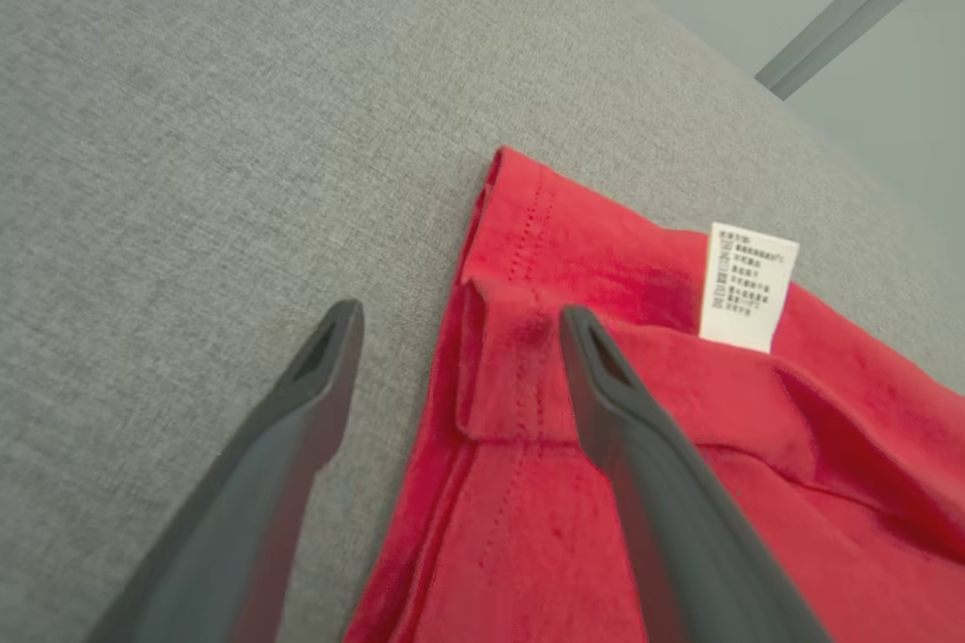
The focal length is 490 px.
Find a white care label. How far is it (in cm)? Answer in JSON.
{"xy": [747, 287], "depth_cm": 13.0}
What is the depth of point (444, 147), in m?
0.155
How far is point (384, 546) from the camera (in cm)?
9.8
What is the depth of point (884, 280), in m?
0.242
